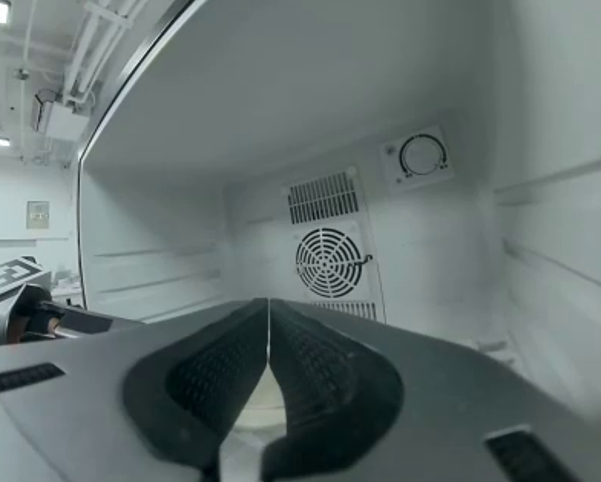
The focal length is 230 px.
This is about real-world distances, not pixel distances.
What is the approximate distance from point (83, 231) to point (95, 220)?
0.060ft

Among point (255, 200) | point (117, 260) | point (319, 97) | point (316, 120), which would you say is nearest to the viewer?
point (319, 97)

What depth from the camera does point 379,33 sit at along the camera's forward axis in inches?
3.64

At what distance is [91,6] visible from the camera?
2.104 feet

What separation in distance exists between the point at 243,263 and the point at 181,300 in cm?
10.2

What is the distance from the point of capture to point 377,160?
0.762ft

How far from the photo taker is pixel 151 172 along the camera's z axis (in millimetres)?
241

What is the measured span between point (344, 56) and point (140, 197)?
0.272m

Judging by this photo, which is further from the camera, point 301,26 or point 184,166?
point 184,166

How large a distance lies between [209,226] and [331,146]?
0.699 ft

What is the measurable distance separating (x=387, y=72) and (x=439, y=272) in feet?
0.611

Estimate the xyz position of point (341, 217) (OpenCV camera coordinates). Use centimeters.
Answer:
(4.6, -2.6, 26.1)

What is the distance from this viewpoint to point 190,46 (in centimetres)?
8.4

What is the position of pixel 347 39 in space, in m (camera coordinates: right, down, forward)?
(0.029, -0.108, 0.096)

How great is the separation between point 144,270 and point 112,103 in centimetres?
19.7

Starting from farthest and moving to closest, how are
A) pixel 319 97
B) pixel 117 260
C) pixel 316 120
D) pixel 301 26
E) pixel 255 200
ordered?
pixel 255 200
pixel 117 260
pixel 316 120
pixel 319 97
pixel 301 26

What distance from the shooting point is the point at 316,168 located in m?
0.268

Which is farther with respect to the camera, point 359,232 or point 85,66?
point 85,66

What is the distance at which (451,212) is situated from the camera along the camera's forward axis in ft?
0.676

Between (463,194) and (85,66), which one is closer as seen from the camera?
(463,194)

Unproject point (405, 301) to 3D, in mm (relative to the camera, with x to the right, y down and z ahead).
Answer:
(109, 65, 240)

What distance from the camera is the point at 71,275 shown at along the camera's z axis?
251.7 centimetres

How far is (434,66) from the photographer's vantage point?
0.397ft
